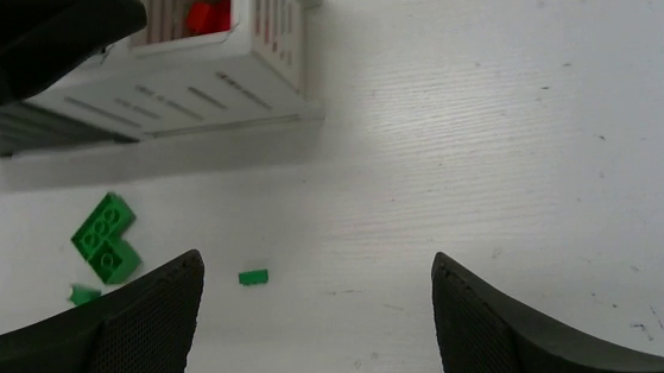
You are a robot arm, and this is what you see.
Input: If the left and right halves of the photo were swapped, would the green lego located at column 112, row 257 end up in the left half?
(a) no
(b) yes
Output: (a)
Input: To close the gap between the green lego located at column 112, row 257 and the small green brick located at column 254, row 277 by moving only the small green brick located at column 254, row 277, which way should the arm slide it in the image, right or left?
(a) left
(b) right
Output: (a)
